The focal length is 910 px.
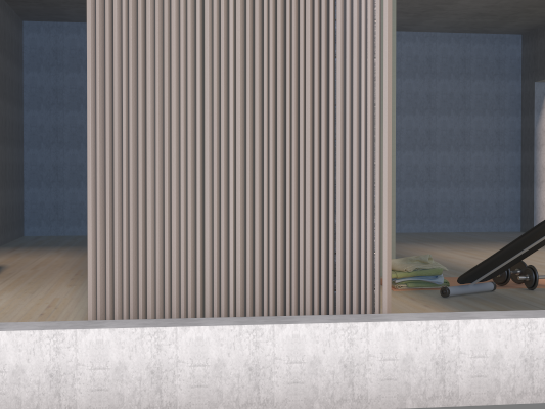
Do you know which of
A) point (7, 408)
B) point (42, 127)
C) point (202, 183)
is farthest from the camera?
point (42, 127)

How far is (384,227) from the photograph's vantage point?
3397 mm

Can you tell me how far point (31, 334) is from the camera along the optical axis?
3.05m

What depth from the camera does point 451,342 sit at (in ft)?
10.6

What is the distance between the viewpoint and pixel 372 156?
341 cm

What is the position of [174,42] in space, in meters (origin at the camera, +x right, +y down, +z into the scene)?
(-0.35, -0.58, 3.28)

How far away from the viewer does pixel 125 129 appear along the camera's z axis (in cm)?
327

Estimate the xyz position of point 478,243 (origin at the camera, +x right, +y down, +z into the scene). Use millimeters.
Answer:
(2365, 453, 10357)

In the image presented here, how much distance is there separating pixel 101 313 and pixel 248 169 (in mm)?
742

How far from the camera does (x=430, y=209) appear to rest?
12.5 meters

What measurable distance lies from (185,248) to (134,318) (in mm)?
310

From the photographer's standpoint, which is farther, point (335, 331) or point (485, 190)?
point (485, 190)

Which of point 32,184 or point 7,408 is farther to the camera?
point 32,184

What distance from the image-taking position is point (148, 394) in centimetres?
310

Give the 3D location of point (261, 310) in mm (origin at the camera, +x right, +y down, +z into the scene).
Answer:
(-41, 392, 3372)

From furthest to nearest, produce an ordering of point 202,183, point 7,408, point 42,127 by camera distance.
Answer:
point 42,127 > point 202,183 > point 7,408

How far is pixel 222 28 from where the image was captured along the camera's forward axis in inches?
130

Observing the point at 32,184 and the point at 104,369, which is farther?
the point at 32,184

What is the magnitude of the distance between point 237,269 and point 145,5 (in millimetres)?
1016

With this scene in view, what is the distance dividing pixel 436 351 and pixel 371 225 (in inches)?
20.7

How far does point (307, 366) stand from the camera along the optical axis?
10.4 ft

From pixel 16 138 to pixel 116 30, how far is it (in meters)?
8.40

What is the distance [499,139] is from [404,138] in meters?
1.37
